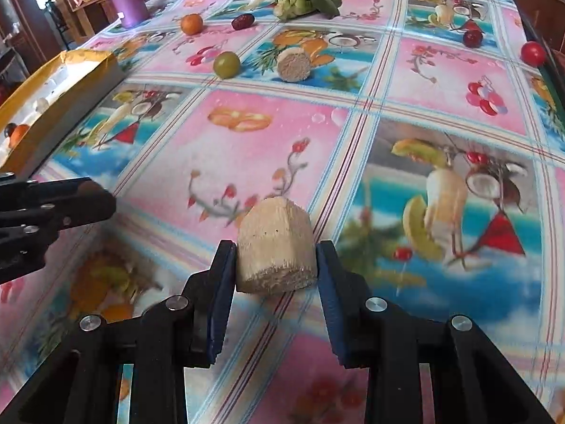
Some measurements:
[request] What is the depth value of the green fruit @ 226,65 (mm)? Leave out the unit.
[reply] 249
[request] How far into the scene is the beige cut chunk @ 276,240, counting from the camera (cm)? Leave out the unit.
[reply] 10.5
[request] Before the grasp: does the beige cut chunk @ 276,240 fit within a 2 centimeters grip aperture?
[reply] No.
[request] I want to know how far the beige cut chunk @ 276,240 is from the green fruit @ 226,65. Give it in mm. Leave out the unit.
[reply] 194
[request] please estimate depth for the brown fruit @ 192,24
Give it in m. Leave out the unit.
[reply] 0.350
